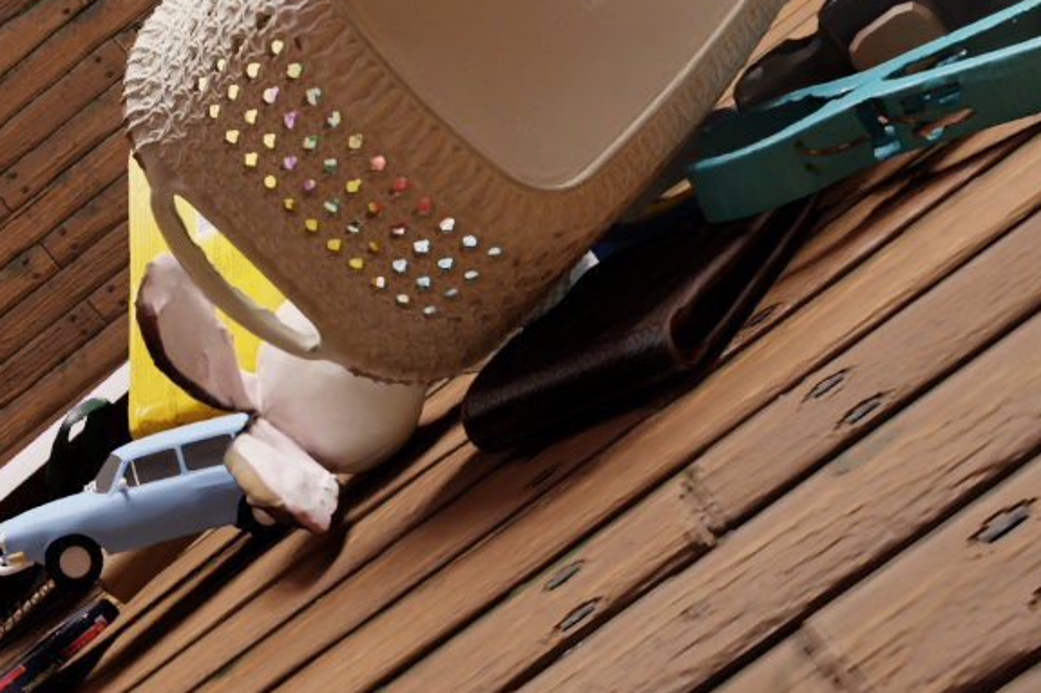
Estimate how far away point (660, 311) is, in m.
0.554
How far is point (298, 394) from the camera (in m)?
0.642
